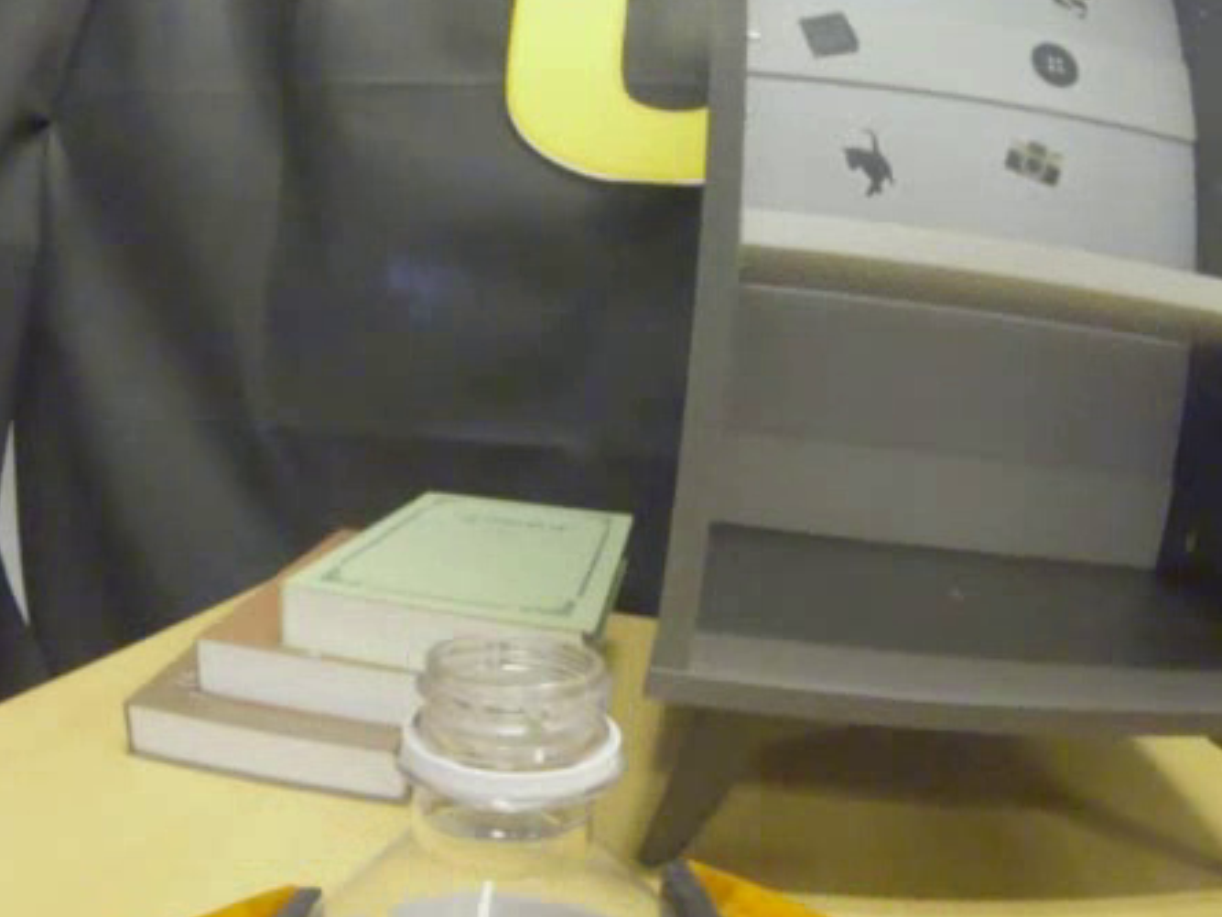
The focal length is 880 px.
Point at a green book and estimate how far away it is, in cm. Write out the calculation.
Pixel: (465, 561)
Opposite edges: (289, 579), (619, 579)
Span in pixels = 619 − 289 = 330 px
Physical span ≈ 20.0 cm
Distance = focal length × physical span / span in pixels = 880 × 20.0 / 330 = 53.3 cm
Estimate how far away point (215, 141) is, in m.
0.854
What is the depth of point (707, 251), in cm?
33.3
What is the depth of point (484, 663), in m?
0.116
